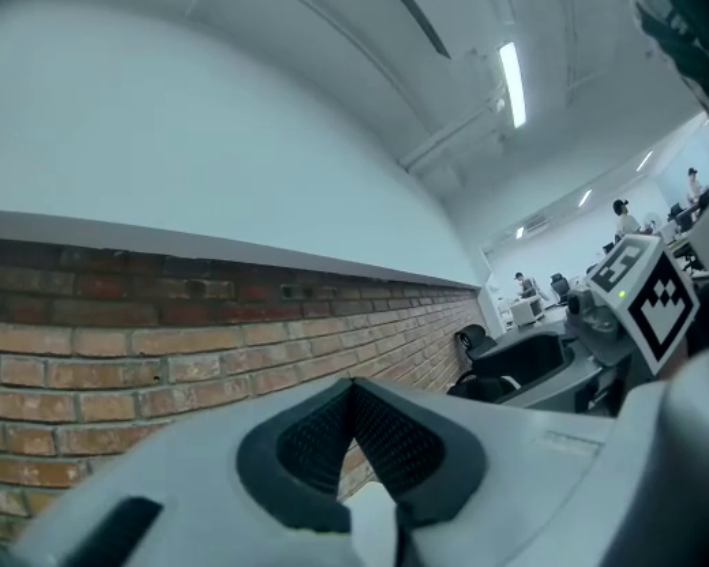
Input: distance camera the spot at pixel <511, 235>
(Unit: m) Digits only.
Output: 5.272
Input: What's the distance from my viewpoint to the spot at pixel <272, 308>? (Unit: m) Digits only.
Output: 0.525
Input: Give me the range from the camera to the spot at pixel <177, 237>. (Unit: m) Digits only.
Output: 0.301
